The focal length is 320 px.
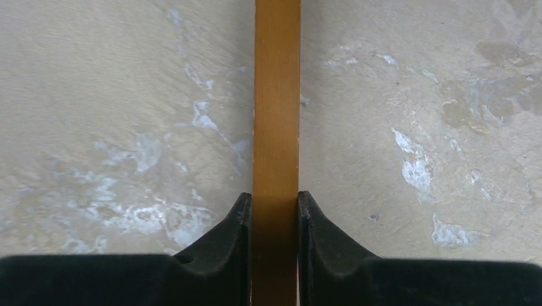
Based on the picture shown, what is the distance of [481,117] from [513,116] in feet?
0.054

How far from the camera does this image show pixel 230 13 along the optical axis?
166mm

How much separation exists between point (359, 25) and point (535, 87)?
3.77 inches

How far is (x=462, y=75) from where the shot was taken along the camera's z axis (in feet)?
0.525

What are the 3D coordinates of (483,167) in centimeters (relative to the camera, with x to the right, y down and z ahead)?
(11.0, 0.8, 15.9)

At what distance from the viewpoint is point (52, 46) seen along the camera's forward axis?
17.0 cm

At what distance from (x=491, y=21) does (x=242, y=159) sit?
0.145m

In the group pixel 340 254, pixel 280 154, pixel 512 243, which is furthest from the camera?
pixel 512 243

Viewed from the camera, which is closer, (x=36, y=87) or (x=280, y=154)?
(x=280, y=154)

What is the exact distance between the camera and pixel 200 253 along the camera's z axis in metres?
0.077

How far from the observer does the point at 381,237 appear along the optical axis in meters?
0.162

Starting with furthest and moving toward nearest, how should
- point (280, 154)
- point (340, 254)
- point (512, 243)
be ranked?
point (512, 243), point (280, 154), point (340, 254)

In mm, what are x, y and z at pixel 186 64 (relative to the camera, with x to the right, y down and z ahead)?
(-44, -46, 167)

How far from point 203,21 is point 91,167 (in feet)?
0.318

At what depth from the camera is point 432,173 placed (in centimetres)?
16.1

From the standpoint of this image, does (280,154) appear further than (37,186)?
No

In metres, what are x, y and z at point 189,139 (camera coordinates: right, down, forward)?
(-0.042, -0.007, 0.167)

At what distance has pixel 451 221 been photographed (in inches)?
6.30

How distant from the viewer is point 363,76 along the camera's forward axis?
0.533 feet

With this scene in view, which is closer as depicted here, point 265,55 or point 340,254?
point 340,254

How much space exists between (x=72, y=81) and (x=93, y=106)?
0.017 m

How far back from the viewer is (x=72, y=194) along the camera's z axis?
169mm

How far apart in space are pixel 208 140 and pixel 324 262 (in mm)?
112
